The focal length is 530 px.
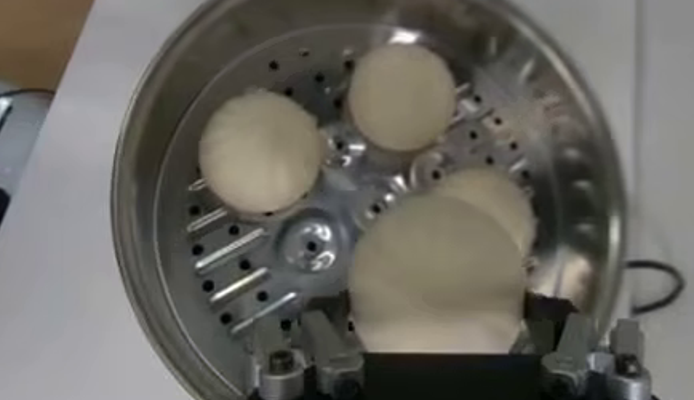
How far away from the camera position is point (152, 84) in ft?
1.025

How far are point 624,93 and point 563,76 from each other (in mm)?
317

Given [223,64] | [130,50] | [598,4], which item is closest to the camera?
[223,64]

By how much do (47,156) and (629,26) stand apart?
2.122ft

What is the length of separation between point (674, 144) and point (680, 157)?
16mm

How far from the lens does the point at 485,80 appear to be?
1.198 feet

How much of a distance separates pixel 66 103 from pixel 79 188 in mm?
82

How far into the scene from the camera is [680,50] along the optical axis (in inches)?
21.63

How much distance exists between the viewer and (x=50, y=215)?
1.560 feet

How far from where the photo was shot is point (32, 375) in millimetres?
444

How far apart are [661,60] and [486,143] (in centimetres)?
35.5

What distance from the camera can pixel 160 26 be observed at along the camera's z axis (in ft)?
1.739

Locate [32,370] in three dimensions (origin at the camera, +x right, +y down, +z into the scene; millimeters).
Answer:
(-242, 132, 445)

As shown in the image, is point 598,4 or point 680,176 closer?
point 680,176

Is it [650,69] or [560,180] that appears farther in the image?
[650,69]

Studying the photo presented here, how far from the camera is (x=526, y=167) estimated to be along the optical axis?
35.7 cm

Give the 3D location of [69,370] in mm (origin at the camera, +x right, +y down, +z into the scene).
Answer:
(-217, 134, 447)

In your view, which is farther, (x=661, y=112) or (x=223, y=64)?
(x=661, y=112)

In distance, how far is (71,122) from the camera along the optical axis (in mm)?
499

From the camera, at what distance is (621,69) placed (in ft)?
1.931

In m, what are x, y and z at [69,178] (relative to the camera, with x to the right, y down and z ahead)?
(-0.238, -0.019, 0.485)

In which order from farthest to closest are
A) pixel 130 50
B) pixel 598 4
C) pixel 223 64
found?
1. pixel 598 4
2. pixel 130 50
3. pixel 223 64

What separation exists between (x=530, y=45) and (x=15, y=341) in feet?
1.481
